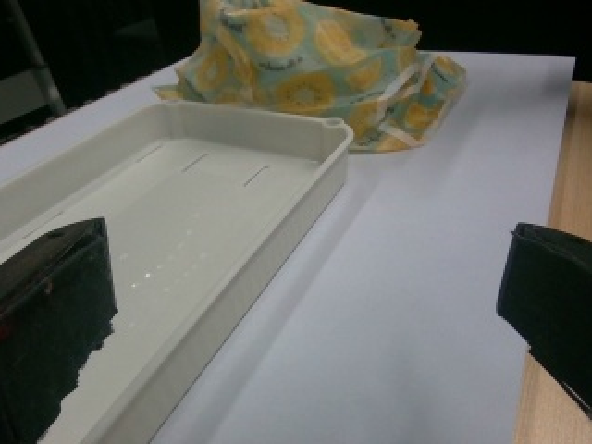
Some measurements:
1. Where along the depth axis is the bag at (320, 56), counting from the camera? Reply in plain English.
Depth: 31.5 cm.
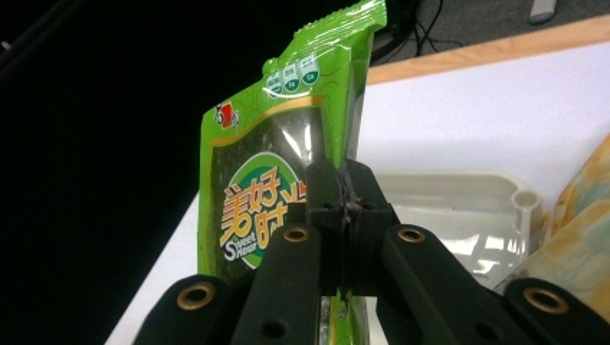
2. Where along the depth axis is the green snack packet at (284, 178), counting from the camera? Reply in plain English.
Depth: 12.6 cm.
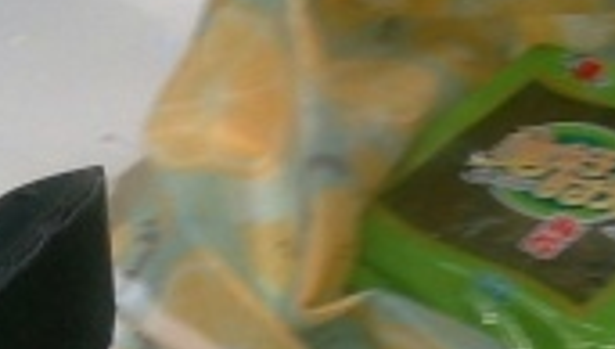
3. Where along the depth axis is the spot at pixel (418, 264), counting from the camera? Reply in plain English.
Depth: 23.4 cm.
